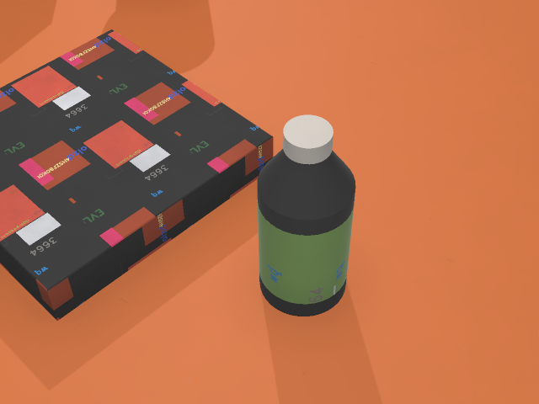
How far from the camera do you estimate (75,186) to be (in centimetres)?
61.5

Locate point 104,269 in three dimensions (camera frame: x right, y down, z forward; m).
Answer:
(-0.117, 0.048, 0.582)

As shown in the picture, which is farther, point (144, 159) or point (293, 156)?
point (144, 159)

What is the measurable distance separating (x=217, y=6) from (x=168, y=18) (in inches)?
2.06

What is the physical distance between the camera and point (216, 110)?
2.209 feet

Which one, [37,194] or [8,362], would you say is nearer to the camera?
[8,362]

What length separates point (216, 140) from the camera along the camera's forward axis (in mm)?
648

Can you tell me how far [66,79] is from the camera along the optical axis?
70.3cm

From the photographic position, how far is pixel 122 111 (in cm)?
67.3

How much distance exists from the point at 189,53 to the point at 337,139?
18.2cm

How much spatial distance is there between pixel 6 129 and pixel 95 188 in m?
0.10

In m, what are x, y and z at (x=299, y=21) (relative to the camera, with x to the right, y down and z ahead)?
(0.030, -0.181, 0.821)

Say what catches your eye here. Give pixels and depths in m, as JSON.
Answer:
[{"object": "box", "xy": [110, 167], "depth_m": 0.629}]

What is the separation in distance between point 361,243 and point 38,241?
0.24 meters

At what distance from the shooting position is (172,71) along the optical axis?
0.71 meters

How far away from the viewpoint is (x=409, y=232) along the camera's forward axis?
629mm

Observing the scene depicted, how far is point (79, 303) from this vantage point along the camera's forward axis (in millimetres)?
582
